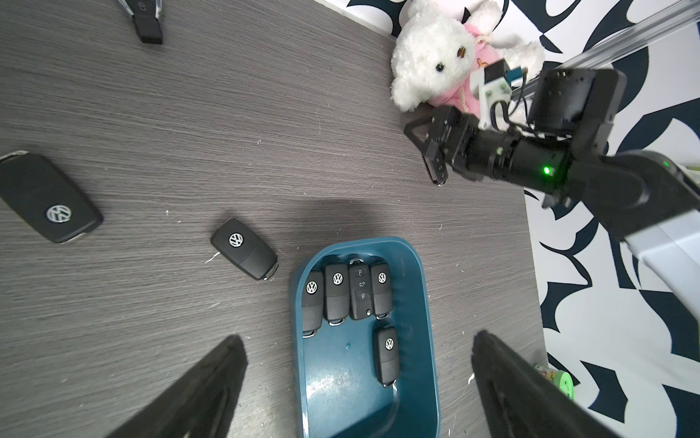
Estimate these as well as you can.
Operator: Which is closest to the camera between the car key at pixel (x=438, y=173) and the storage box at pixel (x=341, y=382)? Return JSON.
Robot: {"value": "storage box"}
Operator: Which is closest to the camera between pixel (x=170, y=261) and pixel (x=405, y=384)? Return JSON.
Robot: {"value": "pixel (x=170, y=261)"}
Operator: Which is closest to the camera between pixel (x=224, y=113) and pixel (x=81, y=181)? Return JSON.
Robot: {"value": "pixel (x=81, y=181)"}
